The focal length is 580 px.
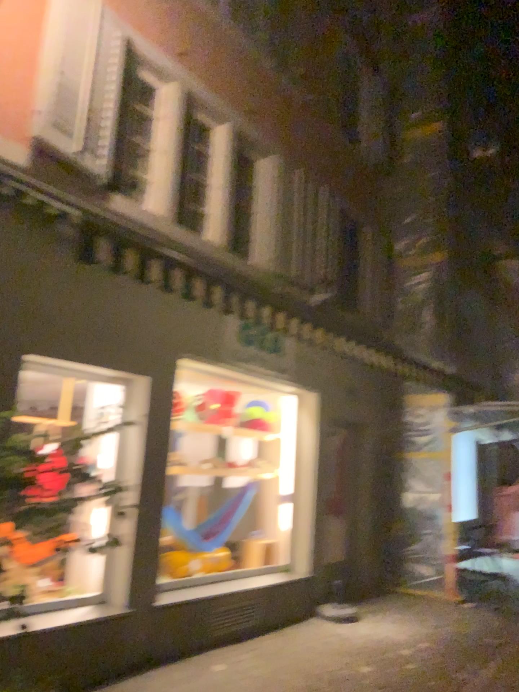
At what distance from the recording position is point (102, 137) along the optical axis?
420cm

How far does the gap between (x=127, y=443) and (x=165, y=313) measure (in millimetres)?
1063

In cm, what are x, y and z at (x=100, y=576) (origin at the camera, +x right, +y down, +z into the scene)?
(-115, 173, 423)

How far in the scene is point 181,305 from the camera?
15.5ft

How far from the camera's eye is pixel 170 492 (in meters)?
4.64

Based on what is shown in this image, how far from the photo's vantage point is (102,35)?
4.10 meters

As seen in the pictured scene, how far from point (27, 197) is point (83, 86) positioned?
0.91m

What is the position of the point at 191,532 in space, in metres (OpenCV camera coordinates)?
(-0.55, 1.60, 4.78)

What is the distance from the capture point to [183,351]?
480 centimetres

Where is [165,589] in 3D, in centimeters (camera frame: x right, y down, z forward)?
(-72, 193, 447)

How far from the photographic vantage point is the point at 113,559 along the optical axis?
4223mm

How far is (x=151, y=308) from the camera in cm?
460

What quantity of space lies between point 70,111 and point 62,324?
1.52 m

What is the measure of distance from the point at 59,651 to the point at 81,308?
2.32 m

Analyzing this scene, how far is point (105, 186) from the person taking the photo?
14.3 ft

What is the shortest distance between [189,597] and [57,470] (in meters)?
2.44

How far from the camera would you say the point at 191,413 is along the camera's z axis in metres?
4.84
